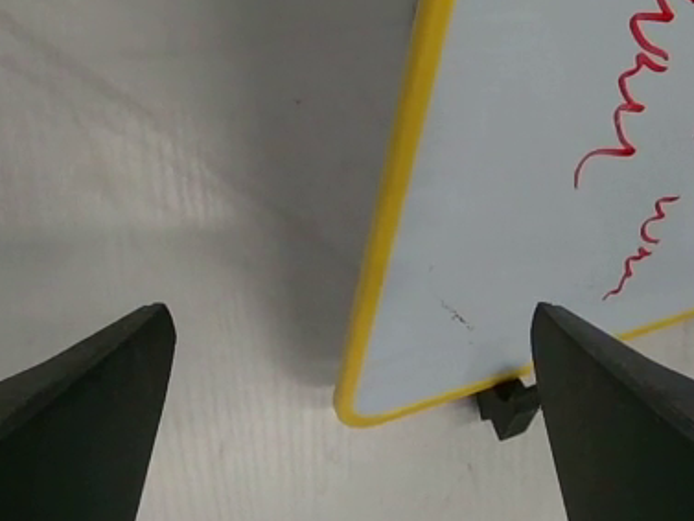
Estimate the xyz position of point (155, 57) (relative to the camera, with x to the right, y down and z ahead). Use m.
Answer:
(-0.065, -0.068, 0.242)

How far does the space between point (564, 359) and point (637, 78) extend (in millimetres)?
93

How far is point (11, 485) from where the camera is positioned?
0.08m

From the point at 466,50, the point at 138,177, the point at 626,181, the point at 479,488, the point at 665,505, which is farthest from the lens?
the point at 479,488

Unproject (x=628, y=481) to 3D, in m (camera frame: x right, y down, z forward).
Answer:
(0.039, 0.031, 0.100)

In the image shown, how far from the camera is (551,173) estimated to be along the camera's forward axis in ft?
0.65

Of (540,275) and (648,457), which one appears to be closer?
(648,457)

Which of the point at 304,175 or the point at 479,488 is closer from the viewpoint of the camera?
the point at 304,175

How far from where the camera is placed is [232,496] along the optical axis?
274 millimetres

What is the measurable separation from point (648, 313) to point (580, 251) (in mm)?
83

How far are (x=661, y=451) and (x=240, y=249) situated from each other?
19.1 cm

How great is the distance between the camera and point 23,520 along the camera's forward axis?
8.6 centimetres

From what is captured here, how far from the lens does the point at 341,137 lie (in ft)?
0.89

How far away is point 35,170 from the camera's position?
0.23 meters

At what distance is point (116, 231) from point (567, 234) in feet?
0.49

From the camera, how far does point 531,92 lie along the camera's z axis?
171 millimetres

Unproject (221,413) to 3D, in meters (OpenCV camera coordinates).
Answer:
(-0.046, 0.056, 0.268)

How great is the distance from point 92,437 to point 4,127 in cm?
15.7

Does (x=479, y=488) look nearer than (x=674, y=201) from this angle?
No

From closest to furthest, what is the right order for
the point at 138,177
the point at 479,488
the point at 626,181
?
the point at 626,181, the point at 138,177, the point at 479,488

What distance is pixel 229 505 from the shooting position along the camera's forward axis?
0.27 meters

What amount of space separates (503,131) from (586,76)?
24mm

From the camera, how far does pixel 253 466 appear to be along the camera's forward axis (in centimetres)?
27.5
